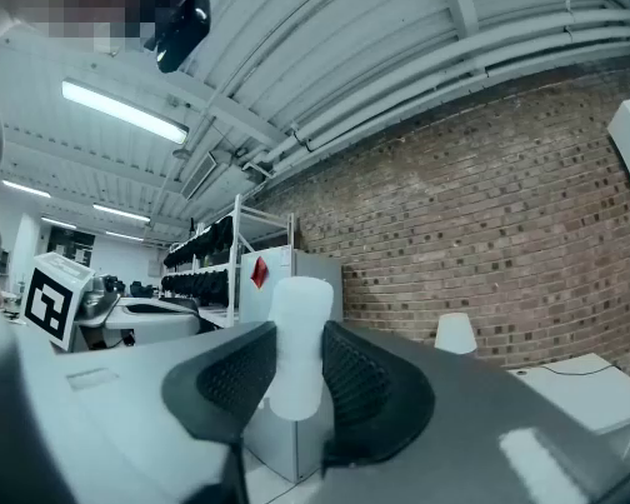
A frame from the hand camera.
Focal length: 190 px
Input: What is the distance between the surface at (266, 236) and the surface at (296, 268), measured point to point? (Unit: cm)
Output: 104.6 cm
Input: I'd like to know how much farther the surface at (266, 236) is than the surface at (189, 75) from where the camera is. (Unit: cm)
Output: 102.9 cm
Input: What margin of depth does the surface at (378, 327) have over the surface at (296, 268)? (Unit: cm)
Output: 21.2 cm
